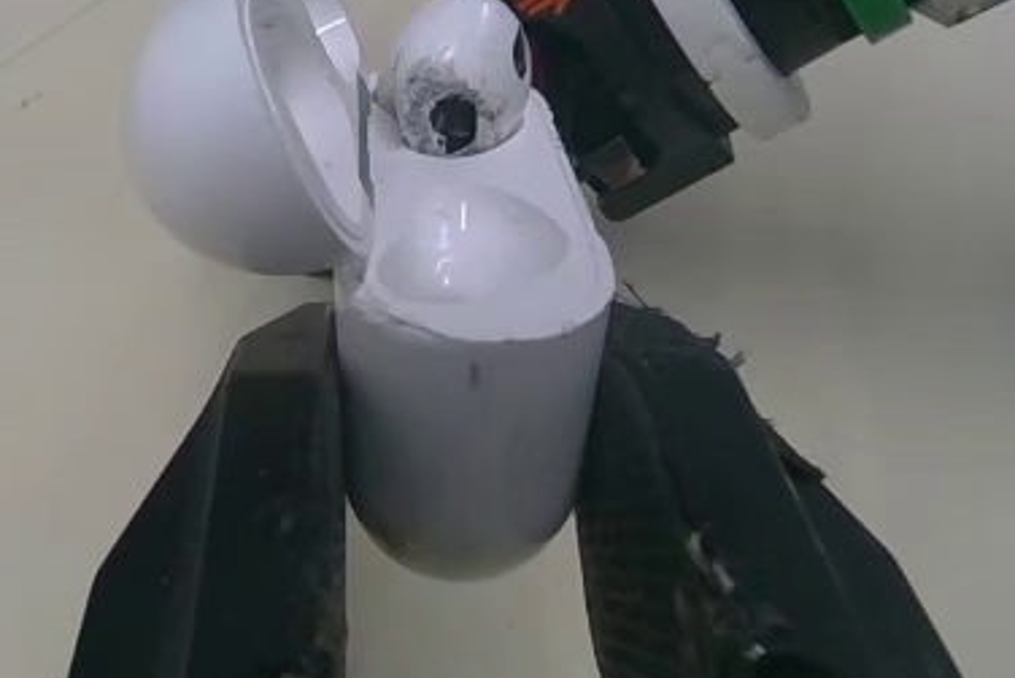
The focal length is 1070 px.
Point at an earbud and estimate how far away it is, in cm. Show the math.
Position in the image: (460, 63)
Edge pixels: (392, 72), (527, 72)
Size in the image = 527 - 392 = 135 px
Real size ≈ 1.1 cm
Depth = focal length · real size / size in the image = 1070 · 1.1 / 135 = 8.7 cm
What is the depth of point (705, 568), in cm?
6.2
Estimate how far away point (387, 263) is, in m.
0.078
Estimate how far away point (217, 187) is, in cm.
8.4
